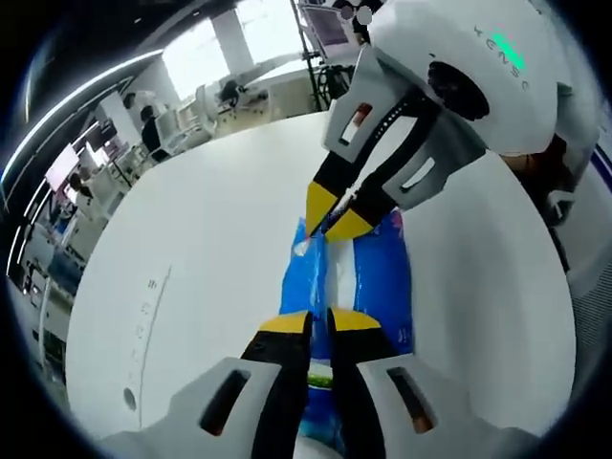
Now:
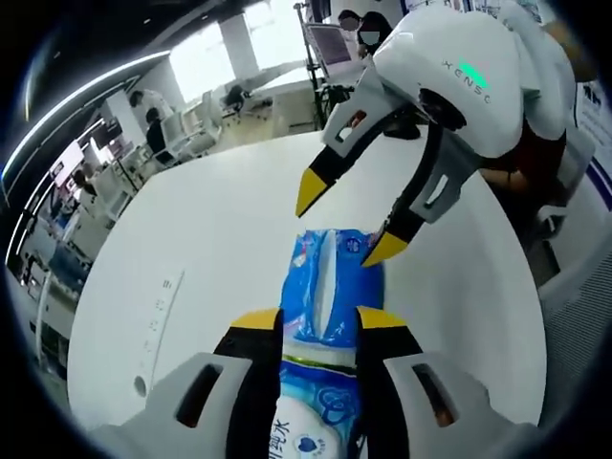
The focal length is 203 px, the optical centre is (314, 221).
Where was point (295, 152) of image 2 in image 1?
[292, 135]
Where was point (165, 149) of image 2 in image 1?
[161, 147]
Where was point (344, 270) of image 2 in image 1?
[363, 258]
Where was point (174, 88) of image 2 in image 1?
[168, 86]
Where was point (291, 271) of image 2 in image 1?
[292, 260]
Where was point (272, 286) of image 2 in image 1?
[269, 283]
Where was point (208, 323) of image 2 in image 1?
[197, 329]
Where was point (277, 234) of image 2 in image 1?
[275, 221]
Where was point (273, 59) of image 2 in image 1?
[266, 53]
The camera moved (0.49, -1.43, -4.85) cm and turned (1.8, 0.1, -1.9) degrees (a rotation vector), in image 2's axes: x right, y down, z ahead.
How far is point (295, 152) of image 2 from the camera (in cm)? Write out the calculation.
In image 1: (292, 135)
Lens distortion: too large to triangulate
Depth ≈ 47.9 cm
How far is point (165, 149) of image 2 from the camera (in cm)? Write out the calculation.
In image 1: (161, 147)
Lens distortion: too large to triangulate
Depth ≈ 183.6 cm
